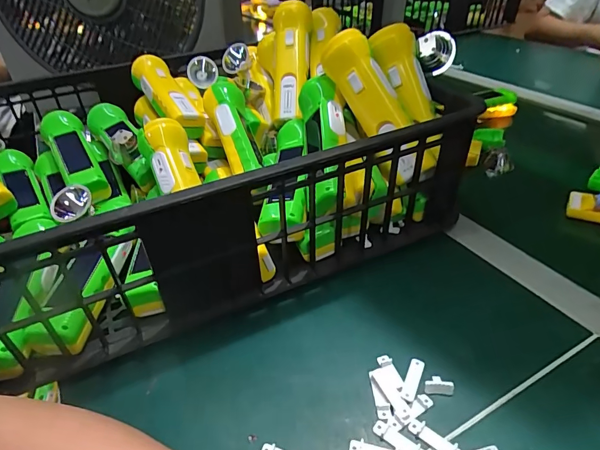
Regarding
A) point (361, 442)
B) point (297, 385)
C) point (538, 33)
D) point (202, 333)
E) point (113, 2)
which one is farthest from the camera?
point (538, 33)

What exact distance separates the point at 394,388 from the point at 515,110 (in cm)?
63.6

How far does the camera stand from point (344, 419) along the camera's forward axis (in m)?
0.28

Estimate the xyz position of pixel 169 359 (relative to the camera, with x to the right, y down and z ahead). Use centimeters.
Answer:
(-11.0, 11.3, 32.4)

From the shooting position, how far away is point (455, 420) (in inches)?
11.12

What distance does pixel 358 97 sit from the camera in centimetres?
42.5

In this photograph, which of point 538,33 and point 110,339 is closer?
point 110,339

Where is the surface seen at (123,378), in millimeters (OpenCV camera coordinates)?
(-143, 124, 311)

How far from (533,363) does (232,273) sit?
25.0 cm

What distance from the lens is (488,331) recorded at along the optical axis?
1.130 ft

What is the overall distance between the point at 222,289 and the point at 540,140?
0.69 m

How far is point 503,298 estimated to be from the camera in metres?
0.38

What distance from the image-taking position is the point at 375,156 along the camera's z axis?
0.35 meters

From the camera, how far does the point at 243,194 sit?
29.8 cm

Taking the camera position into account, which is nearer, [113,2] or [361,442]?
[361,442]

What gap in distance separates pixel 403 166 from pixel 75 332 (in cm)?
32.4

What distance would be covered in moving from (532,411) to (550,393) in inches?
0.92

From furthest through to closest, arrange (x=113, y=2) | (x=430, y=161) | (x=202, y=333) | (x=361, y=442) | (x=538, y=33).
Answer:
(x=538, y=33), (x=113, y=2), (x=430, y=161), (x=202, y=333), (x=361, y=442)

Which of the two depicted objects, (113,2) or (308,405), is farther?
(113,2)

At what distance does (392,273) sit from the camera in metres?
0.40

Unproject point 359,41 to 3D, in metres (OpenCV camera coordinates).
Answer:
(0.060, -0.187, 0.405)

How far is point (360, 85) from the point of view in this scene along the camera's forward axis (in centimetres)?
41.9

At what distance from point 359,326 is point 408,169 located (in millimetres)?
161
